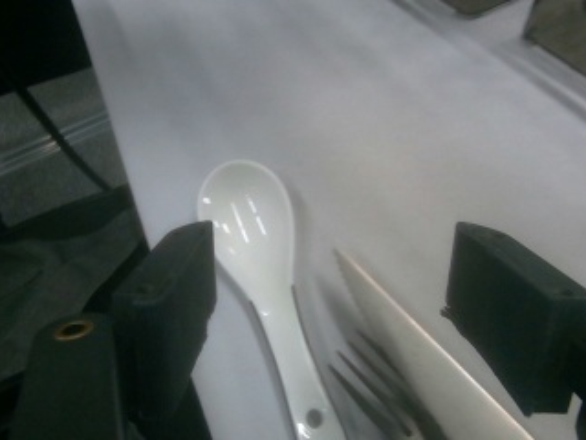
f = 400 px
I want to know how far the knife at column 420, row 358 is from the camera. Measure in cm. The knife at column 420, row 358 sits about 15.6 cm away.
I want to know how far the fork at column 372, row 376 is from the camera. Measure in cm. The fork at column 372, row 376 sits about 15.4 cm away.
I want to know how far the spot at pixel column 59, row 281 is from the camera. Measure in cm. The spot at pixel column 59, row 281 sits about 24.9 cm away.
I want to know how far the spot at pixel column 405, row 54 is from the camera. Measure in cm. The spot at pixel column 405, row 54 sits about 25.9 cm away.
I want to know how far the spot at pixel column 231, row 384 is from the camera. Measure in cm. The spot at pixel column 231, row 384 sits about 16.0 cm away.
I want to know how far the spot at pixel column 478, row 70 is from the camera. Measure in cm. The spot at pixel column 478, row 70 sits about 24.2 cm away.
